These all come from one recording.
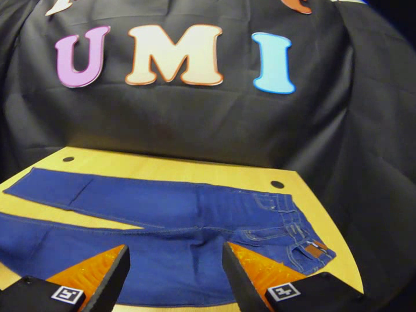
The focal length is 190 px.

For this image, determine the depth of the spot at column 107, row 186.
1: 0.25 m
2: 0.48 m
2
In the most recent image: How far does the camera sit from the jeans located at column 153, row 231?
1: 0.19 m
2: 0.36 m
2
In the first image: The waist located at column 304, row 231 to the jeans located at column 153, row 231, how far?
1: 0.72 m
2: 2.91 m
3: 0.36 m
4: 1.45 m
3
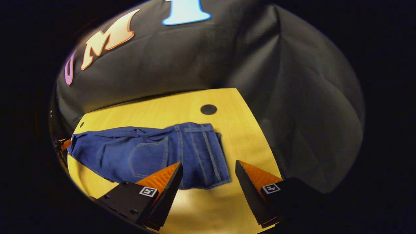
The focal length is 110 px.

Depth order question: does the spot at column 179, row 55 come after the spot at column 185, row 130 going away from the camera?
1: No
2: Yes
2
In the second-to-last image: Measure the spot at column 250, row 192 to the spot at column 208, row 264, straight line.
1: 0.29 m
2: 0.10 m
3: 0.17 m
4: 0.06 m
1
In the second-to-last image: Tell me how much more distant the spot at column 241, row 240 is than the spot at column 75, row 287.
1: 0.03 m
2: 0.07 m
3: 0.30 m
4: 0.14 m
3
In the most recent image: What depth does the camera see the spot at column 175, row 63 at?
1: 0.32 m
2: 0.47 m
1
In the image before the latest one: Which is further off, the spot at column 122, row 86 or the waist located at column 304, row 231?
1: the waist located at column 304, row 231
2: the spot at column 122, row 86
2
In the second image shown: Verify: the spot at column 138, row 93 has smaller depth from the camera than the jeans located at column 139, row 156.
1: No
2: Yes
1
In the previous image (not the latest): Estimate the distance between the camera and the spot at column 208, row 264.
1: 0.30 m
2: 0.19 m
1
